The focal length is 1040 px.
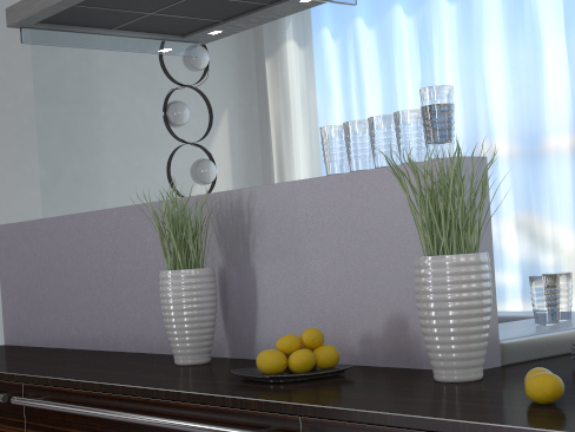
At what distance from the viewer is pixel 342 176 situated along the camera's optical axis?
2446 mm

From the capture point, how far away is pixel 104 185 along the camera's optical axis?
654cm

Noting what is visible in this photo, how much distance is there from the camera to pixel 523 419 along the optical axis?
1565 millimetres

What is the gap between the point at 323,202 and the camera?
8.19 ft

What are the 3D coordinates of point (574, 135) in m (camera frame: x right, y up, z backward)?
(1.44, 0.40, -5.38)

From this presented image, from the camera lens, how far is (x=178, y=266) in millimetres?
2662

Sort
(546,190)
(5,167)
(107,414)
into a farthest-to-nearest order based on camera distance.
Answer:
(546,190) > (5,167) > (107,414)

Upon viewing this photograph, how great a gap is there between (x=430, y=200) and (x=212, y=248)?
95 centimetres

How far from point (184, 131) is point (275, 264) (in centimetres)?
445

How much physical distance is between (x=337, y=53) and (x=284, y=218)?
417cm

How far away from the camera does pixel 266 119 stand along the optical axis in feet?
23.9

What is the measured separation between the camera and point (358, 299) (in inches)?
95.2

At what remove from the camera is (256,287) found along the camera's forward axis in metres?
2.70

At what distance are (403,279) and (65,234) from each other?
4.98 feet

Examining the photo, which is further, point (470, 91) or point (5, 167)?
point (470, 91)

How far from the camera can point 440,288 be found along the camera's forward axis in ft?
6.58

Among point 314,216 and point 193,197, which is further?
point 193,197

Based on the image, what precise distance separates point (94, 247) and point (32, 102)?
2225mm

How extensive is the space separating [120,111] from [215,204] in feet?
13.1

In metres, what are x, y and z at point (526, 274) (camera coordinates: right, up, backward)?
(1.26, -0.31, -5.59)

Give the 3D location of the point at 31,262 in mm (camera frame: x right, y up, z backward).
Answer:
(-905, -164, -3646)

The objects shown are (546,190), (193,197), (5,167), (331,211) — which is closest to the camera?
(331,211)
